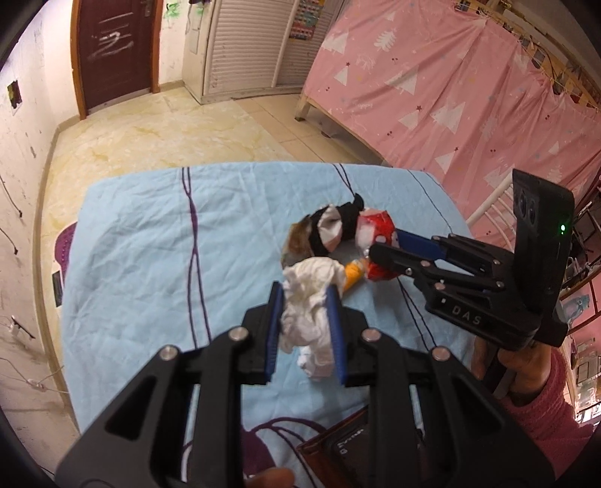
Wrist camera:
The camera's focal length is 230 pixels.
**Question:** When you look at this picture and think about how far things are from the camera, which would you say is nearer, the blue sheet near (150, 233) or the crumpled white tissue near (311, 300)?
**Answer:** crumpled white tissue

**Question:** As seen in the photo, which lies farther from the camera: point (144, 142) or point (452, 307)?
**Answer:** point (144, 142)

**Question:** Given point (406, 158) and point (353, 431), return the one closer to the camera.
**Answer:** point (353, 431)

